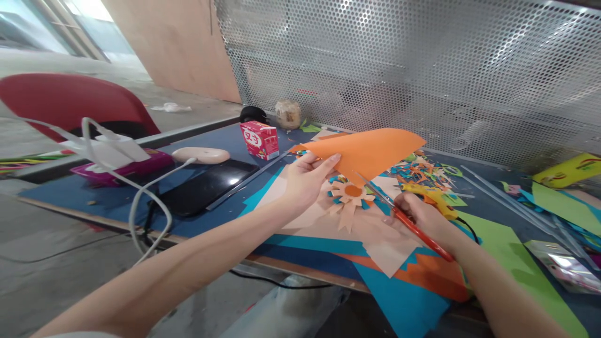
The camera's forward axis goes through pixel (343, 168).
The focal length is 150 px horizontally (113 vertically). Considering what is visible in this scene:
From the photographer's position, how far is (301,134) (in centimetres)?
55.1

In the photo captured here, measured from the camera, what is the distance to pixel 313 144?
0.734 ft

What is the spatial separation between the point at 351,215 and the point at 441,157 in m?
0.529

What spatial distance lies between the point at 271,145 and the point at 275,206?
23.9cm

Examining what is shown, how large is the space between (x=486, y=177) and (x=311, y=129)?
703mm

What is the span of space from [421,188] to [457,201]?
11.1 centimetres

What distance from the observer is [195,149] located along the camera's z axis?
334 mm

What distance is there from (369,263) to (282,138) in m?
0.486

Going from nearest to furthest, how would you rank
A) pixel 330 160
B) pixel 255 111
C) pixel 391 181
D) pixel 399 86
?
pixel 330 160 → pixel 391 181 → pixel 255 111 → pixel 399 86

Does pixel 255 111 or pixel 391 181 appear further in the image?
pixel 255 111

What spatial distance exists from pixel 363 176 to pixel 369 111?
1.000 meters

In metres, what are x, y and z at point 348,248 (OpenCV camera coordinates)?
(0.007, 0.166, 0.231)

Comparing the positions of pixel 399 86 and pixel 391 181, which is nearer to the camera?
pixel 391 181

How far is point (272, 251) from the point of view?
0.213m

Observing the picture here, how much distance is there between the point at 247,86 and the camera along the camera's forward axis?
0.580 m

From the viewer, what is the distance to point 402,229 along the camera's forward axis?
0.628ft

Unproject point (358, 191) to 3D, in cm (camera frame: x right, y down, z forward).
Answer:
(3.4, 7.2, 33.3)

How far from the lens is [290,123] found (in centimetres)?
54.7

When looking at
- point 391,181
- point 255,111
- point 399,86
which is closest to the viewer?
point 391,181

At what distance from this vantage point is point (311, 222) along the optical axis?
0.255 meters

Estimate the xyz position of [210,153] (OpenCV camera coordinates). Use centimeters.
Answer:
(-29.8, -4.0, 33.3)

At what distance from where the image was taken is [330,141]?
22.5 centimetres
